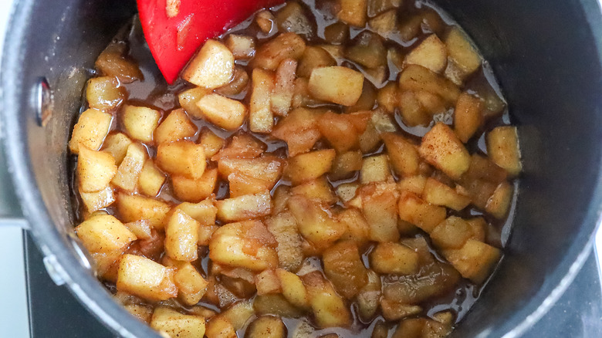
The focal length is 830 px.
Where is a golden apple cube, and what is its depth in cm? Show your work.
Position in the image: (244, 246)
Endpoints: (210, 241), (275, 251)
Size in the image = sqrt((275 - 210)**2 + (251 - 241)**2) = 66 px
Real size ~ 2.3 cm
Distance = focal length * real size / size in the image = 830 * 2.3 / 66 = 28.9 cm
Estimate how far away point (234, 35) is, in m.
0.316
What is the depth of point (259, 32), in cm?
32.0
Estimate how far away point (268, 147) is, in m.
0.305
